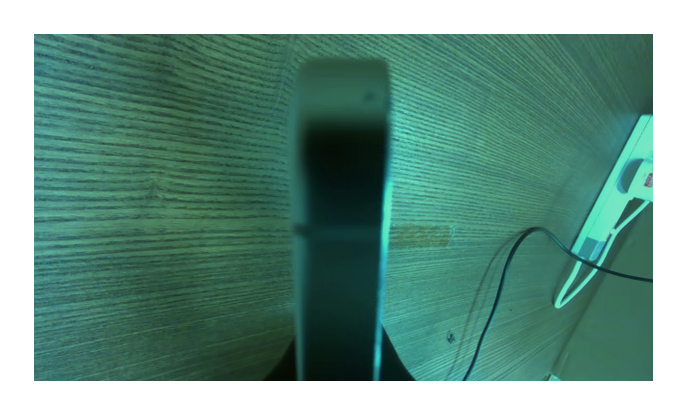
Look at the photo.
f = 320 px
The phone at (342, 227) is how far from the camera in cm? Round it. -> roughly 5 cm
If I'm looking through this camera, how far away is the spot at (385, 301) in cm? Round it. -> roughly 21 cm
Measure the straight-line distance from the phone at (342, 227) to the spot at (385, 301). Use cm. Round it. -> roughly 17 cm
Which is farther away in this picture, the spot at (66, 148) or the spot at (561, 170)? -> the spot at (561, 170)
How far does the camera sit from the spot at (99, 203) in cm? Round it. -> roughly 9 cm
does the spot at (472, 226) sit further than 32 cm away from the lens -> no
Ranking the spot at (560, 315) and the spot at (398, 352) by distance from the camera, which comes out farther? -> the spot at (560, 315)
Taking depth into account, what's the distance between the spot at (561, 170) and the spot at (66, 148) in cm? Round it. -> roughly 38 cm
